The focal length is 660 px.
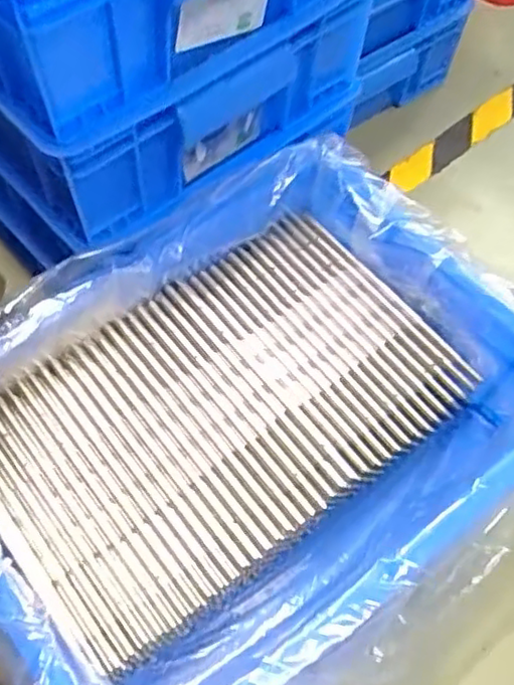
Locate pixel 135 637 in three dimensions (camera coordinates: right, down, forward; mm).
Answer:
(-79, 192, 412)

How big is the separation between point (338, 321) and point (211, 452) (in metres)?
0.154

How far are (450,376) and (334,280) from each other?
0.124 meters

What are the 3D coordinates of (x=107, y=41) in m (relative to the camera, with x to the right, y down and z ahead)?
(-0.089, -0.176, 0.409)

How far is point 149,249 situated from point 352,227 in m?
0.177

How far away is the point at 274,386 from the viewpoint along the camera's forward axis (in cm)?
51.2

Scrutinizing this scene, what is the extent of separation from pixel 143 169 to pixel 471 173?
0.491m

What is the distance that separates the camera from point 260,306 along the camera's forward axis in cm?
55.1

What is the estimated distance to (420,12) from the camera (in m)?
0.801

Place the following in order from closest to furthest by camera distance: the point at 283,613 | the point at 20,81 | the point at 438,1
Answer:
the point at 20,81, the point at 283,613, the point at 438,1

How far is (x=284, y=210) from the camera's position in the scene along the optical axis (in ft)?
1.911

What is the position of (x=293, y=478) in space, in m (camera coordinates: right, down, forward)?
(0.026, 0.098, 0.469)

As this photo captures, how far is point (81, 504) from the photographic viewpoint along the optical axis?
453 millimetres

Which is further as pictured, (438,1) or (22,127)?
(438,1)

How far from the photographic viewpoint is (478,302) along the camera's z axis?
514 millimetres

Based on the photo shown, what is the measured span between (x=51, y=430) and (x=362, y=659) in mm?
284

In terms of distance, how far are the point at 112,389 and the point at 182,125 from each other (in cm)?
20.0

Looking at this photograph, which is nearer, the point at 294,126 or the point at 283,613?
the point at 283,613

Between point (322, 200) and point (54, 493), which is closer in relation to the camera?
point (54, 493)

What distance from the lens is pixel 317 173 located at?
56.6 cm

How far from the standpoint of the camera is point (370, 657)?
466mm

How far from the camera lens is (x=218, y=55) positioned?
483mm

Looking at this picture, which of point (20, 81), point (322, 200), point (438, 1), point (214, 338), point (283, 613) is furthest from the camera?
point (438, 1)
